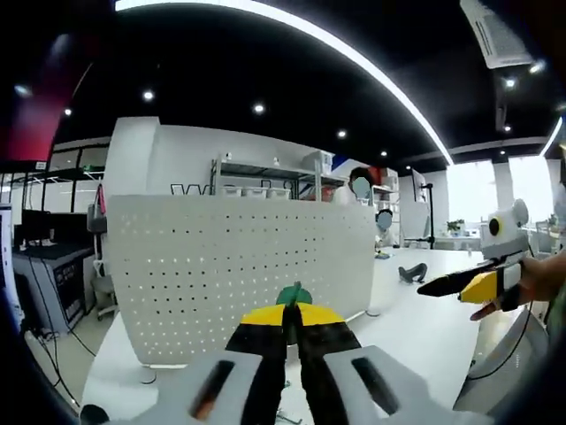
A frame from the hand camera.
Question: Estimate how far from the lens pixel (414,206) is.
Answer: 452 cm

Question: What's the front-to-back distance from pixel (153,217) to pixel (431,188), relative to the camera?
Answer: 140 cm

Question: what's the real distance pixel (431,188) to pixel (220,304)
Answer: 229 cm

Question: Give the depth of pixel (423,130) relative to the camera.
Answer: 295 cm

